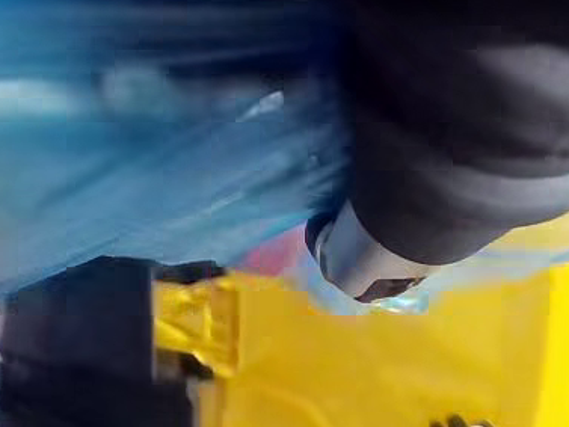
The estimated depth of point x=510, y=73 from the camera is 6 centimeters.
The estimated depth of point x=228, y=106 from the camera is 10 centimeters.
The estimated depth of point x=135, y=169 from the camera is 10 centimeters.
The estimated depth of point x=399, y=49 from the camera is 7 centimeters.
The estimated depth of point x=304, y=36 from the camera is 9 centimeters.
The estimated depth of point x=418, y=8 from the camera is 6 centimeters.
